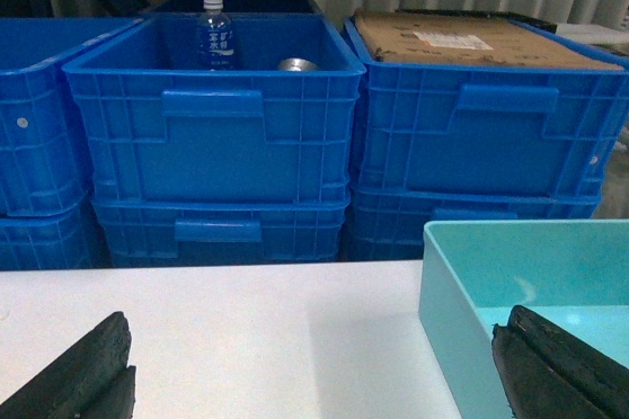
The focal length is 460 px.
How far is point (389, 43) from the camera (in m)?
0.628
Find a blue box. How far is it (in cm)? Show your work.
Pixel: (257, 133)
Opposite edges: (81, 109), (352, 109)
Apparent size = 352 - 81 = 271 px
Real size ≈ 28.5 cm
Depth = focal length · real size / apparent size = 460 · 28.5 / 271 = 48.4 cm
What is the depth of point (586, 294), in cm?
45.4
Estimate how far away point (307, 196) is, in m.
0.537
